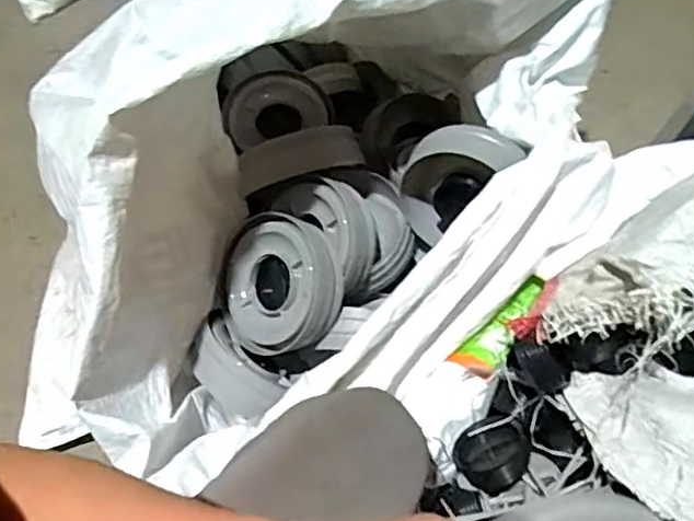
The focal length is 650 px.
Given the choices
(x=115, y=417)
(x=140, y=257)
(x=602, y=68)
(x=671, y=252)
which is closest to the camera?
(x=671, y=252)

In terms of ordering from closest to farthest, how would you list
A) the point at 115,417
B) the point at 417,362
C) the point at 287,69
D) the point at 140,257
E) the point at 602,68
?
the point at 115,417 < the point at 417,362 < the point at 140,257 < the point at 287,69 < the point at 602,68

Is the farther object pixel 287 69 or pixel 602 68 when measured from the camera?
pixel 602 68

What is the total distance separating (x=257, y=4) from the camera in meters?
0.568

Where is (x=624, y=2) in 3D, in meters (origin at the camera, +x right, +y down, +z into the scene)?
(0.642, -0.597, 1.498)

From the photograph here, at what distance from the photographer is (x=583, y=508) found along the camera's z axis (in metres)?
0.327

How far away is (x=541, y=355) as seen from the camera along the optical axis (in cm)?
60.6

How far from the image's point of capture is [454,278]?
641 millimetres

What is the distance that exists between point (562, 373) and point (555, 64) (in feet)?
1.470

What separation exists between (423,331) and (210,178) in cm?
33.3

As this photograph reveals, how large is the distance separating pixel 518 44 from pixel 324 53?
0.334m

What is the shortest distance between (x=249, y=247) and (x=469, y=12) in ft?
1.204

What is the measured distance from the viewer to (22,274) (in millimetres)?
1110

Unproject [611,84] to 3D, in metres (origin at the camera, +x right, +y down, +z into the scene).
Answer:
(0.527, -0.350, 1.289)

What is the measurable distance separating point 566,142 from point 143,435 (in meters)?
0.515

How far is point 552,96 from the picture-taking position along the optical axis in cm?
87.8

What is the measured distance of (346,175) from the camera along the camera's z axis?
2.768 feet

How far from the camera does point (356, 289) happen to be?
801mm

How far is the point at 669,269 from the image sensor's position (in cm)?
49.5

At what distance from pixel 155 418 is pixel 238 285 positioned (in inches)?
7.64

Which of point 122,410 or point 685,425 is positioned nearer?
point 685,425

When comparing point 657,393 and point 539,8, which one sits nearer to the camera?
point 657,393

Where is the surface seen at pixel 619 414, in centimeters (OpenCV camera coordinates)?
(23.8, 13.5, 56.6)
